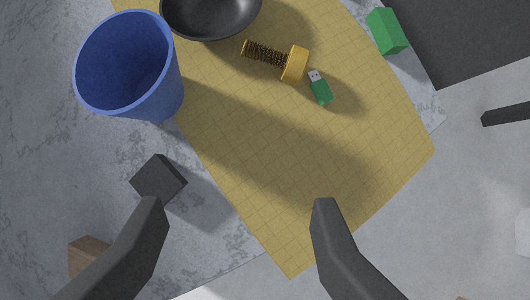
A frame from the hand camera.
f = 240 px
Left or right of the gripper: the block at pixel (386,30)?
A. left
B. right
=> B
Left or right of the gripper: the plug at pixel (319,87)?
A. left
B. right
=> B
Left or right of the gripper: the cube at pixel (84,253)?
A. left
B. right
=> A
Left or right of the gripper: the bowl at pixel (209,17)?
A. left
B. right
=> A
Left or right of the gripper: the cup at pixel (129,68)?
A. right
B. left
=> B
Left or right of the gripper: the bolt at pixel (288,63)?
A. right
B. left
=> A
